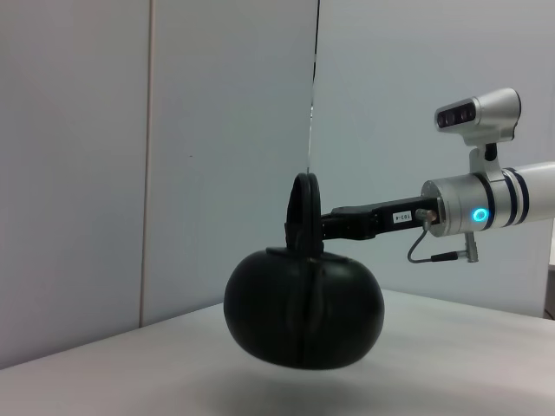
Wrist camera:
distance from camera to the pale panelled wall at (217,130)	72.6 centimeters
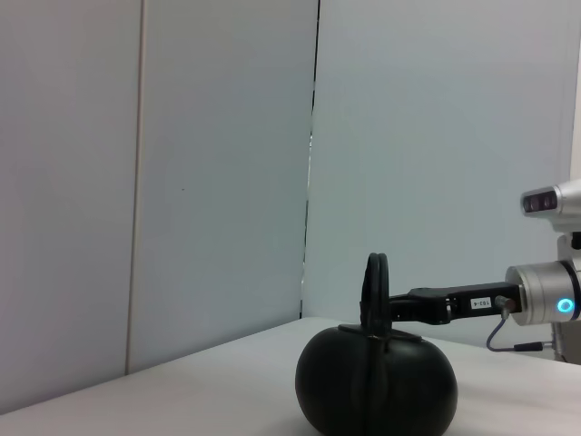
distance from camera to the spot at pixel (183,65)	66.1 centimeters
